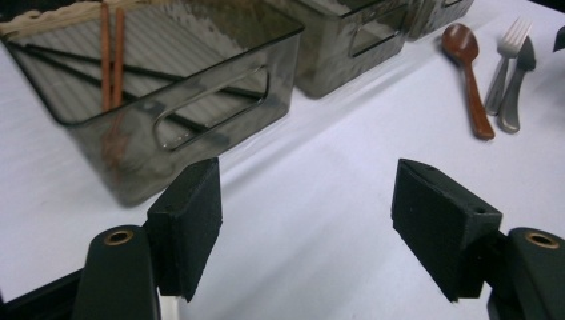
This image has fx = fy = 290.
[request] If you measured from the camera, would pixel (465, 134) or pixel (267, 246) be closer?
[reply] Pixel (267, 246)
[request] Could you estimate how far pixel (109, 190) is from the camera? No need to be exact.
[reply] 0.19 m
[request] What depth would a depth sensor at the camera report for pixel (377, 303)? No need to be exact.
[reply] 0.16 m
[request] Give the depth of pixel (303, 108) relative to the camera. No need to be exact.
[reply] 0.26 m
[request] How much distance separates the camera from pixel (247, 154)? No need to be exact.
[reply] 0.22 m
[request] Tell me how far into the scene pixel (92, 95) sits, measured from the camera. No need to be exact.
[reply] 0.24 m
